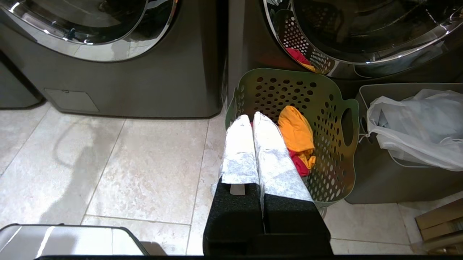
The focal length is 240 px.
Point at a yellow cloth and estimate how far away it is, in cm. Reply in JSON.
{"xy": [296, 131], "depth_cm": 72.4}
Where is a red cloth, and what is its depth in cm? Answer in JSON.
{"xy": [296, 54], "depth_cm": 62.2}
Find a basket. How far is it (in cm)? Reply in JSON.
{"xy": [272, 89], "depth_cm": 71.5}
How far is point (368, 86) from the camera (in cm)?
65.5
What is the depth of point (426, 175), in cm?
58.6
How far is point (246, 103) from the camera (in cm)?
72.0
